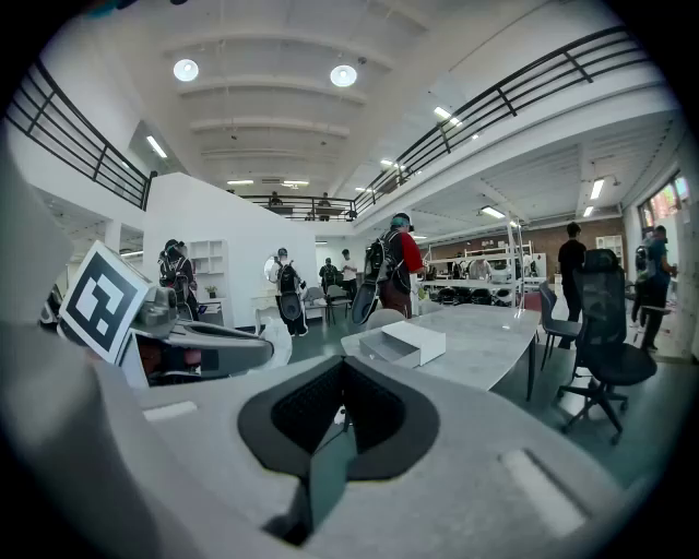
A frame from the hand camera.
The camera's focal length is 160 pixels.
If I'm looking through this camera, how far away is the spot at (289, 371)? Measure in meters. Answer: 0.075 meters
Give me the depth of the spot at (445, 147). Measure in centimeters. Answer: 225.0 centimeters
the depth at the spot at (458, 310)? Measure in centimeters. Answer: 107.9 centimeters
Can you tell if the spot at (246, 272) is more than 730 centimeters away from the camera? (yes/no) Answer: no
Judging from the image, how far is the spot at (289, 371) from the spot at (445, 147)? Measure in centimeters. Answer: 368.3 centimeters
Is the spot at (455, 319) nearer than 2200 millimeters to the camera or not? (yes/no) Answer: yes
